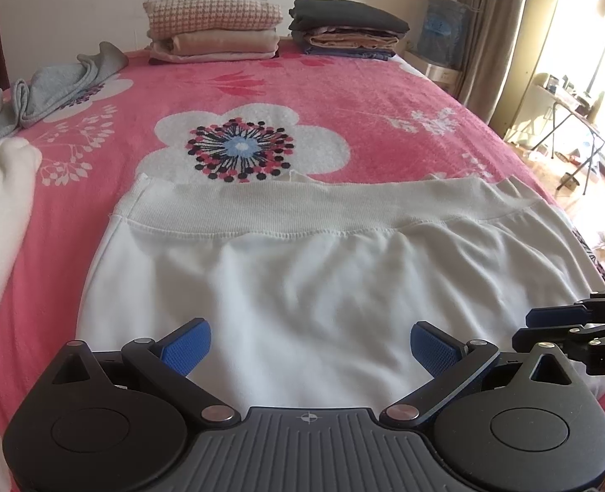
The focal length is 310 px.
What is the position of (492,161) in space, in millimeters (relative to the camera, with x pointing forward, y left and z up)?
(399, -286, 129)

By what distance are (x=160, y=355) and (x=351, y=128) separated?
14.99 inches

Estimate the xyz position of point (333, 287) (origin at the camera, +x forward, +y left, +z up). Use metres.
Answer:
(0.226, -0.023, -0.030)

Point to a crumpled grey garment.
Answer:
(54, 87)

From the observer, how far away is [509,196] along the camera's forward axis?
1.059ft

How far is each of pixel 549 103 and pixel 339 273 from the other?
2.07 meters

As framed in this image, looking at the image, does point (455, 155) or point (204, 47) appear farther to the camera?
point (204, 47)

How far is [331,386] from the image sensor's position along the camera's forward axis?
0.576 ft

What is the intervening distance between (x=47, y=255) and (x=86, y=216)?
0.06m

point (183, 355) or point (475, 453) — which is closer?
point (475, 453)

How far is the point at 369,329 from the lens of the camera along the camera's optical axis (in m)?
0.21

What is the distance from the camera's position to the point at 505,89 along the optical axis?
4.456ft

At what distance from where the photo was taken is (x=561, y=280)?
229 millimetres

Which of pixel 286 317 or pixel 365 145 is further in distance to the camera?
pixel 365 145

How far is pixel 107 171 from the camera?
0.967 feet

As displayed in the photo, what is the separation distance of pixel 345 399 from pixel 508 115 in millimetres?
2017

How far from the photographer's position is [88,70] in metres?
0.45

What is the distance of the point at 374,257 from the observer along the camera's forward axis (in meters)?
0.25
